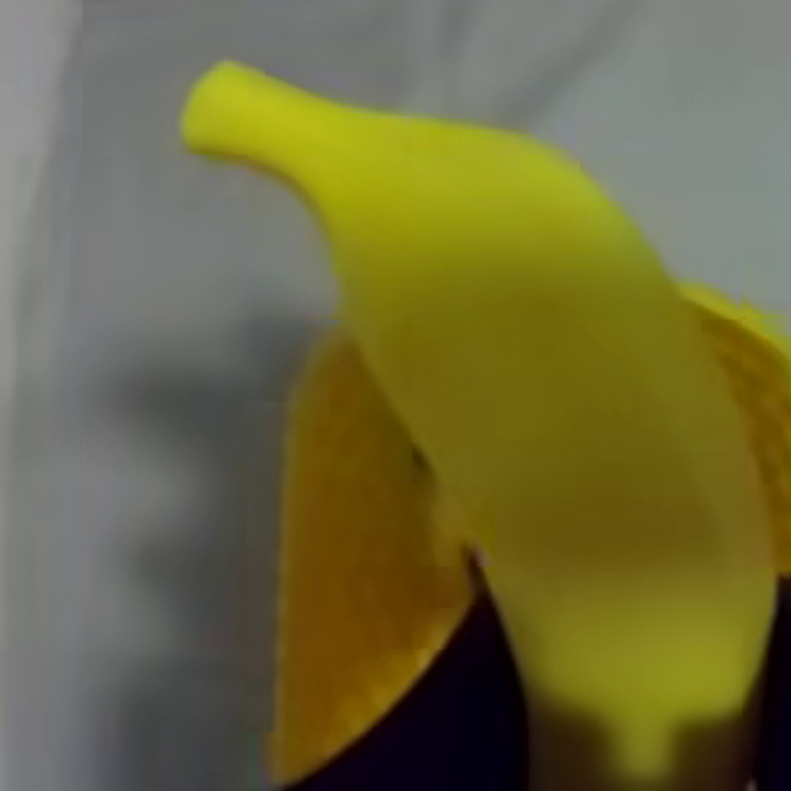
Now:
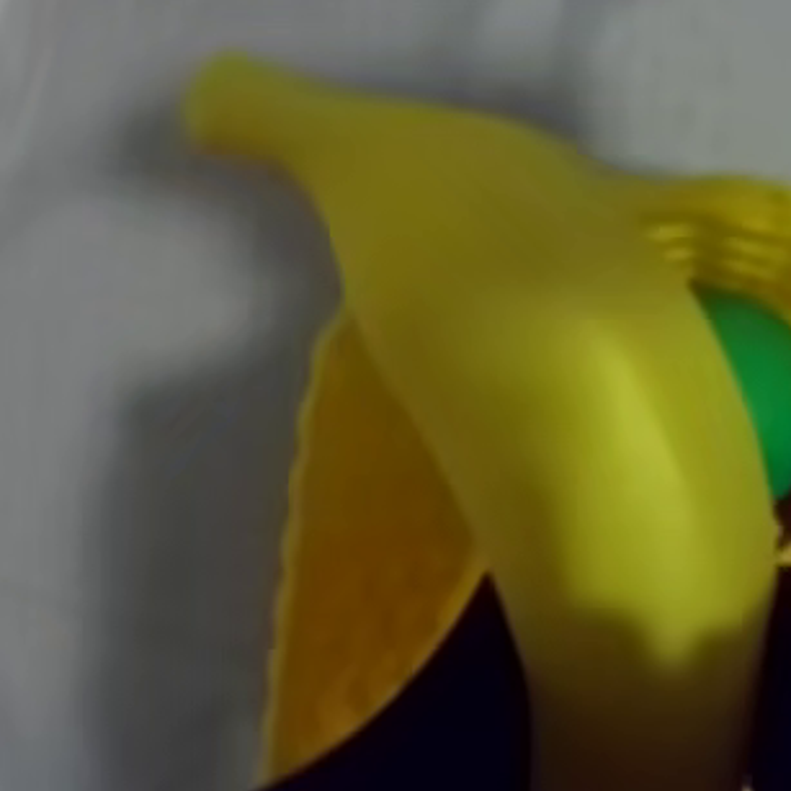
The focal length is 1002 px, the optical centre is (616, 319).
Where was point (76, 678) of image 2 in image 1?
[114, 713]
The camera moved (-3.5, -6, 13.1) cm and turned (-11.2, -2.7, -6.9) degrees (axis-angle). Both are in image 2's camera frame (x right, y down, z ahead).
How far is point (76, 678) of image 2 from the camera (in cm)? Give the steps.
Same point in image 1: (114, 713)
Lens distortion: too large to triangulate
Depth by eye ≈ 32.4 cm
